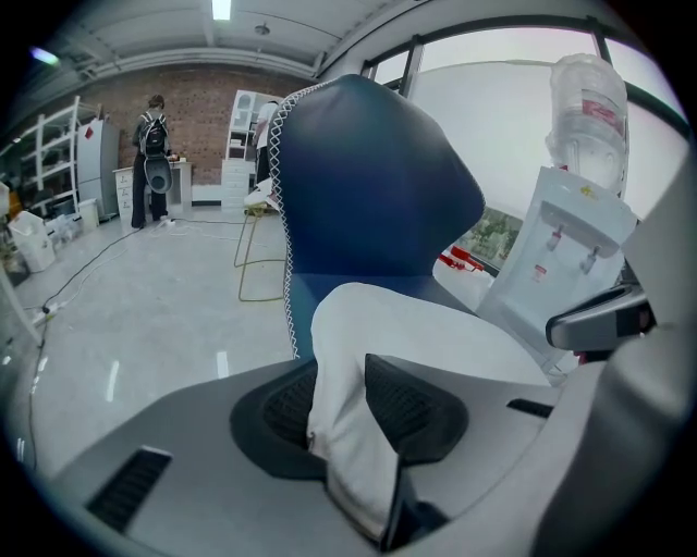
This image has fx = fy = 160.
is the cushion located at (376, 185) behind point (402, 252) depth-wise Nope.
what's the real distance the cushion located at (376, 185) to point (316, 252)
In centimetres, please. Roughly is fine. ~15 centimetres.
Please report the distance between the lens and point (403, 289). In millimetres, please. ~333 millimetres.
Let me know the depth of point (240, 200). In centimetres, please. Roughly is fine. ~212 centimetres.
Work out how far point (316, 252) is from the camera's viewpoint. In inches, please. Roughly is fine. ~11 inches.
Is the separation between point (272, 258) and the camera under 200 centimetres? Yep.
